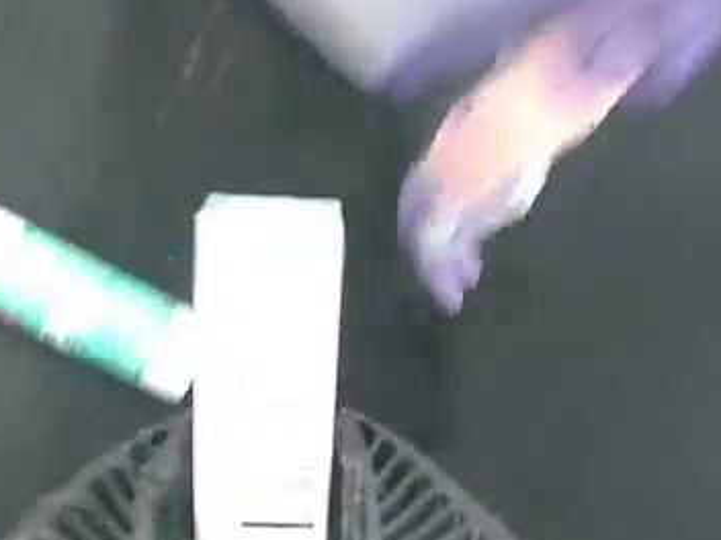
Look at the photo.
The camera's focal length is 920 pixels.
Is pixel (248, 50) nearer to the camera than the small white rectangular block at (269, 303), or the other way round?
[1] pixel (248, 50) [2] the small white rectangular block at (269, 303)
2
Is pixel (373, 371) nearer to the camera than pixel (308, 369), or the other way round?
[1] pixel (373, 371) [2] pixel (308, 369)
2
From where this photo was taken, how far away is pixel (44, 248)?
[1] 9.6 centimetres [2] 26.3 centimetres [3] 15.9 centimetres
2
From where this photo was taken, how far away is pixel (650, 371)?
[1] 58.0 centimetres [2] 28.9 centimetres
2
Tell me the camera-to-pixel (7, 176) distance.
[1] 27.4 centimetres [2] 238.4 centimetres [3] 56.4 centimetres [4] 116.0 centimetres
1
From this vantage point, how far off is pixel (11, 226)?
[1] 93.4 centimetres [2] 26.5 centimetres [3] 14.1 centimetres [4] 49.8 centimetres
2
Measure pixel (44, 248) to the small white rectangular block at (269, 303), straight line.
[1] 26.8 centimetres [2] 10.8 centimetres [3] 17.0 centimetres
3
